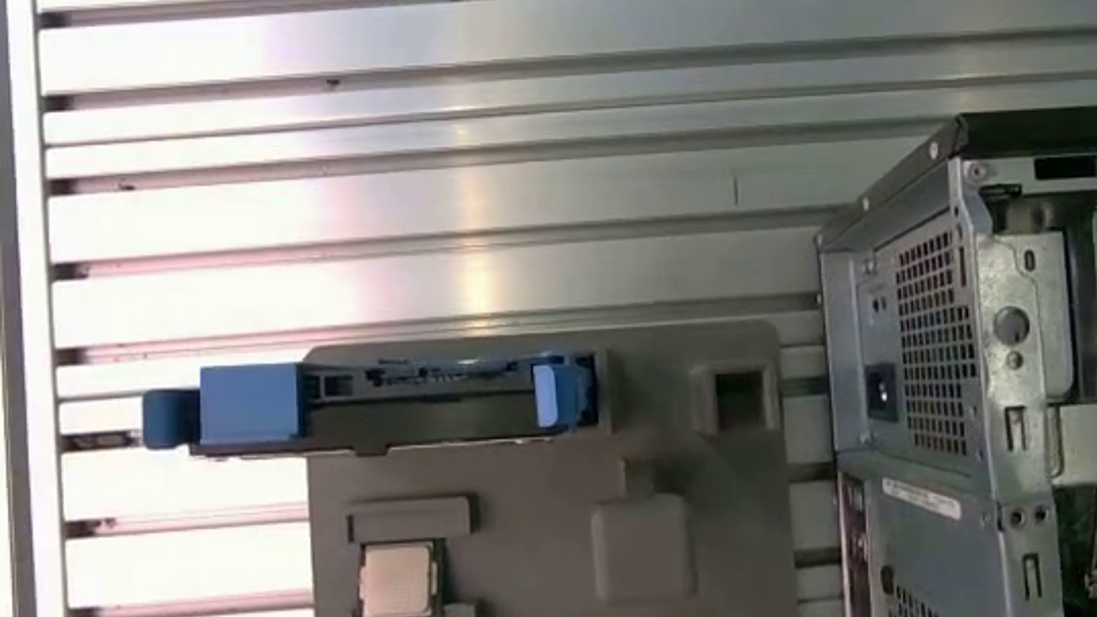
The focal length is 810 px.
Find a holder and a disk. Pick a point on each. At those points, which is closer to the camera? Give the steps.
Holder: pixel (675, 462), depth: about 37.1 cm
Disk: pixel (378, 401), depth: about 22.1 cm
Depths: 22.1 < 37.1
Closer to the camera: disk
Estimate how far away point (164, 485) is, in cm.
37.3
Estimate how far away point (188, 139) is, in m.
0.38
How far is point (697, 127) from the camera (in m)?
0.39
